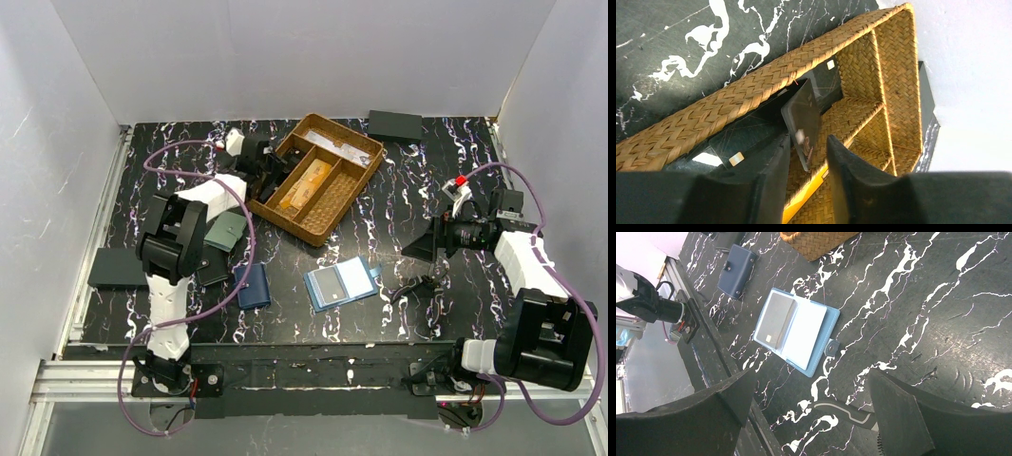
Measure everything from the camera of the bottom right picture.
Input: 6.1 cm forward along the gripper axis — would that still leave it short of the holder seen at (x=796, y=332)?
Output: Yes
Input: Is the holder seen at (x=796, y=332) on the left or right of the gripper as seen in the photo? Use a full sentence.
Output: For alignment with the holder seen at (x=796, y=332), the direction of travel is left.
